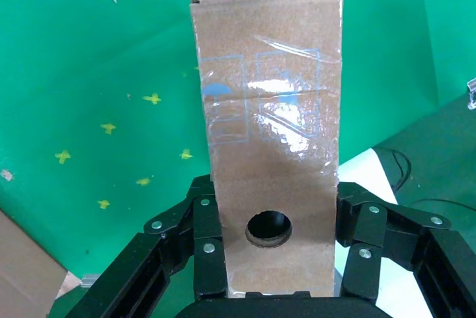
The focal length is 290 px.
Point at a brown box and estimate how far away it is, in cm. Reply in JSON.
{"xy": [270, 40], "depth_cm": 10.3}
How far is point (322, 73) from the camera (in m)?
0.107
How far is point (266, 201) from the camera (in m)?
0.124
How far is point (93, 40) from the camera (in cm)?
26.1
